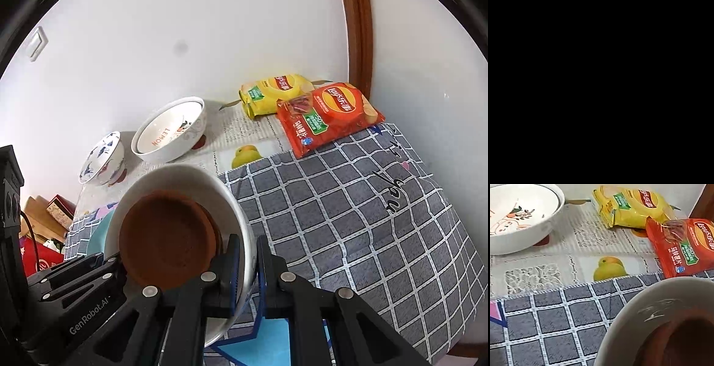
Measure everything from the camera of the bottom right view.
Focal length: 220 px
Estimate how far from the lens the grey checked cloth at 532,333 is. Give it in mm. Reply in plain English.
247 millimeters, roughly.
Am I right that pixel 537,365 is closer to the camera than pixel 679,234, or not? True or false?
true
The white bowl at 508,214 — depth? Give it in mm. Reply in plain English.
377 millimeters.
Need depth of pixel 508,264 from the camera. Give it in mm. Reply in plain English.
Around 303 millimeters.
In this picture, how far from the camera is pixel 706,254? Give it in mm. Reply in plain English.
Close to 363 millimeters.
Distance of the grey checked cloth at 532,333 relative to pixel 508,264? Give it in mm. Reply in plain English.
They're about 119 millimeters apart.
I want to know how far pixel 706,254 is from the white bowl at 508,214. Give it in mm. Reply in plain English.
About 374 millimeters apart.
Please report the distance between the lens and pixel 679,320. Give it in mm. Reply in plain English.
It's 99 millimeters away.
